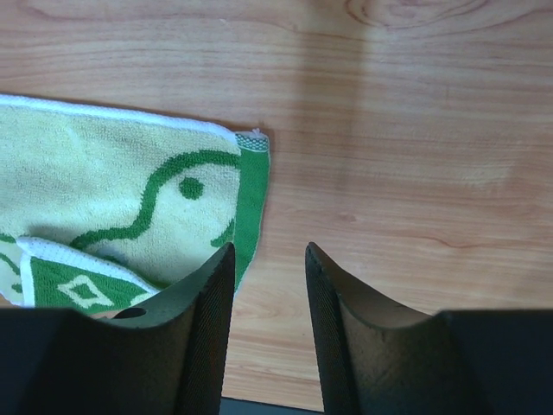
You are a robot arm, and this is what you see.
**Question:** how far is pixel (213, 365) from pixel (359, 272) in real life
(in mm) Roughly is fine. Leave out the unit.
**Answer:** 126

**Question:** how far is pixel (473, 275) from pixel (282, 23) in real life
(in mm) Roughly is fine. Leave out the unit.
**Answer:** 168

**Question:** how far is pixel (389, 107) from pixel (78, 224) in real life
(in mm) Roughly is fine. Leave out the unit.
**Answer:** 179

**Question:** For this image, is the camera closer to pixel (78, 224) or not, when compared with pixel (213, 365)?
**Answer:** No.

